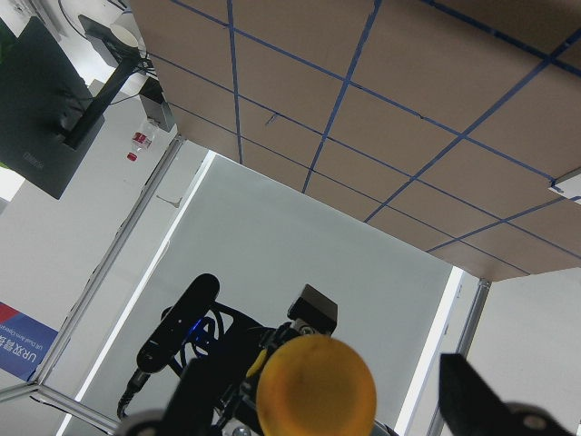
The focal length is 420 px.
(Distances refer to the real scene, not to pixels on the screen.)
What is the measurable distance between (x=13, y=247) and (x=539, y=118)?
8.892 ft

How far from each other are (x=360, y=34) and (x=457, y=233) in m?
0.74

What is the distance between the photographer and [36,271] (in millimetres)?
2432

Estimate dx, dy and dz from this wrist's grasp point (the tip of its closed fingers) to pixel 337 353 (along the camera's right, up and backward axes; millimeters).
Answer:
(10, -8, -44)

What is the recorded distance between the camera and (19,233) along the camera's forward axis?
2463 millimetres

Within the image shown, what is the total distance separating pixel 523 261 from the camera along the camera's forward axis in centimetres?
118.6

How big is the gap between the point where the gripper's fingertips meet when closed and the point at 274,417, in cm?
4.1

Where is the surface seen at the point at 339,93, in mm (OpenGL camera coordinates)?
(93, 245, -829)

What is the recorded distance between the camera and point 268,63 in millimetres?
844

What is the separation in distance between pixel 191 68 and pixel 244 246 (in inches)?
63.87

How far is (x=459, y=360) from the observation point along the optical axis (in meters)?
0.14

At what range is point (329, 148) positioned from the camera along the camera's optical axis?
42.01 inches

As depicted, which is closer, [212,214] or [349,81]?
[349,81]

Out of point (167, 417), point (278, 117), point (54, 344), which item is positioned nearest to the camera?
point (167, 417)

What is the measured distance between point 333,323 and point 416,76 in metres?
0.54

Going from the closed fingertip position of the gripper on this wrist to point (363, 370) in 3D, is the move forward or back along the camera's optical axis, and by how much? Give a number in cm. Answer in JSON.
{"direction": "forward", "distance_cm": 4.3}

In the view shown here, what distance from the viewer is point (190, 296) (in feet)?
1.13

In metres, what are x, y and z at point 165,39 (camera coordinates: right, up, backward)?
(-0.279, 0.393, -0.929)

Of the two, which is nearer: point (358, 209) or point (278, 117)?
point (278, 117)

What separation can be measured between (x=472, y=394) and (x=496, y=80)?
620 millimetres

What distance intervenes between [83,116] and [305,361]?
1211mm

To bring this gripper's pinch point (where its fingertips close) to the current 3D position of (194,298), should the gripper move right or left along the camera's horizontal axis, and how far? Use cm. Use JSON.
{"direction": "left", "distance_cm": 9.2}

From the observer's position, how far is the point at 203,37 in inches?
33.72

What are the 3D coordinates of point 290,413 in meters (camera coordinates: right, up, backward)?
(-0.001, -0.084, -0.182)

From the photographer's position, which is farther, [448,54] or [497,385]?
[497,385]

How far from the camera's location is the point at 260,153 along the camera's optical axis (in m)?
1.30

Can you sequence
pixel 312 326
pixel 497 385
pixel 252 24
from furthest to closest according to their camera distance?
pixel 497 385
pixel 252 24
pixel 312 326
